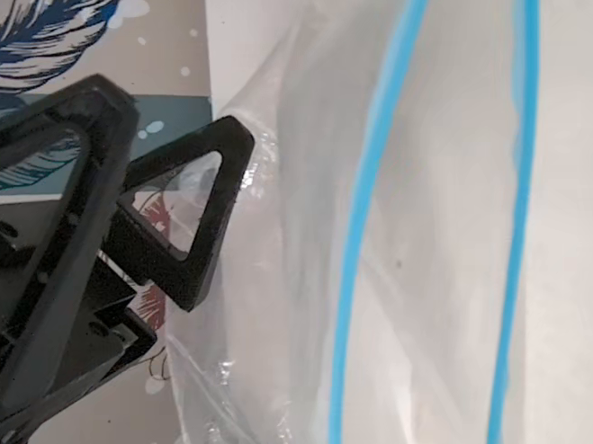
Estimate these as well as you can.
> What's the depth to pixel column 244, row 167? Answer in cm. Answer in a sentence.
The estimated depth of pixel column 244, row 167 from the camera is 27.5 cm.
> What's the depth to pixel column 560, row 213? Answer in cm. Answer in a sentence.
The estimated depth of pixel column 560, row 213 from the camera is 15.8 cm.
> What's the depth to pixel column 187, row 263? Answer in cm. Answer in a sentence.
The estimated depth of pixel column 187, row 263 from the camera is 27.7 cm.
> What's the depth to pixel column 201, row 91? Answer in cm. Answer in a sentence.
The estimated depth of pixel column 201, row 91 from the camera is 66.7 cm.
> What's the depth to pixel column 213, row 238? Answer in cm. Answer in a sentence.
The estimated depth of pixel column 213, row 238 from the camera is 27.4 cm.
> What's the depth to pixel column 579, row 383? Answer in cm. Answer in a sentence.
The estimated depth of pixel column 579, row 383 from the camera is 15.5 cm.
